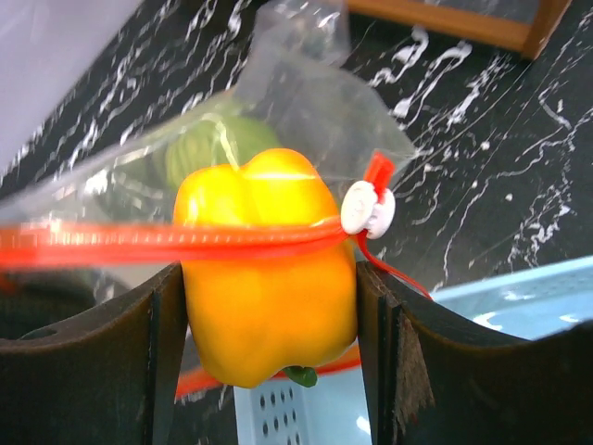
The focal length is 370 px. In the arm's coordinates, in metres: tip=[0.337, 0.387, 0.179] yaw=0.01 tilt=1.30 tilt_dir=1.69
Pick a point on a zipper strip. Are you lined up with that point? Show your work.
Zipper strip: at (167, 242)
Going straight down, the gripper lands at: (277, 266)
Gap right in the picture ≈ -0.012 m
Gap up in the picture ≈ -0.006 m, ignoring height (the point only appears above the landing spot because of the viewpoint)
Picture right, in the arm's axes = (cos(yaw), sin(yaw)) = (cos(0.01), sin(0.01)) = (1.000, 0.010)
Picture up, in the arm's axes = (-sin(yaw), cos(yaw)) = (-0.010, 1.000)
Move = gap right · picture right + gap up · picture up = -0.012 · (1.000, 0.010) + (-0.006) · (-0.010, 1.000) = (-0.012, -0.006) m
Goal = tip + move = (0.337, 0.387) + (-0.012, -0.006) = (0.325, 0.381) m
Distance to move = √((-0.012)² + (-0.006)²) = 0.013 m
Lined up (within 0.02 m)? 0.013 < 0.02, so yes
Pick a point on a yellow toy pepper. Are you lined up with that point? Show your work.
Yellow toy pepper: at (269, 306)
Going straight down, the gripper lands at: (277, 266)
Gap right in the picture ≈ 0.009 m, ignoring height (the point only appears left of the landing spot because of the viewpoint)
Gap up in the picture ≈ -0.021 m
Picture right, in the arm's axes = (cos(yaw), sin(yaw)) = (cos(0.01), sin(0.01)) = (1.000, 0.010)
Picture up, in the arm's axes = (-sin(yaw), cos(yaw)) = (-0.010, 1.000)
Move = gap right · picture right + gap up · picture up = 0.009 · (1.000, 0.010) + (-0.021) · (-0.010, 1.000) = (0.009, -0.021) m
Goal = tip + move = (0.337, 0.387) + (0.009, -0.021) = (0.346, 0.366) m
Distance to move = √(0.009² + (-0.021)²) = 0.023 m
Lined up (within 0.02 m)? 0.023 ≥ 0.02, so no
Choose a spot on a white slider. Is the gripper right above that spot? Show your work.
White slider: at (368, 209)
Going straight down, the gripper lands at: (277, 266)
Gap right in the picture ≈ 0.042 m
Gap up in the picture ≈ 0.007 m
Picture right, in the arm's axes = (cos(yaw), sin(yaw)) = (cos(0.01), sin(0.01)) = (1.000, 0.010)
Picture up, in the arm's axes = (-sin(yaw), cos(yaw)) = (-0.010, 1.000)
Move = gap right · picture right + gap up · picture up = 0.042 · (1.000, 0.010) + 0.007 · (-0.010, 1.000) = (0.042, 0.007) m
Goal = tip + move = (0.337, 0.387) + (0.042, 0.007) = (0.379, 0.394) m
Distance to move = √(0.042² + 0.007²) = 0.043 m
Lined up (within 0.02 m)? 0.043 ≥ 0.02, so no
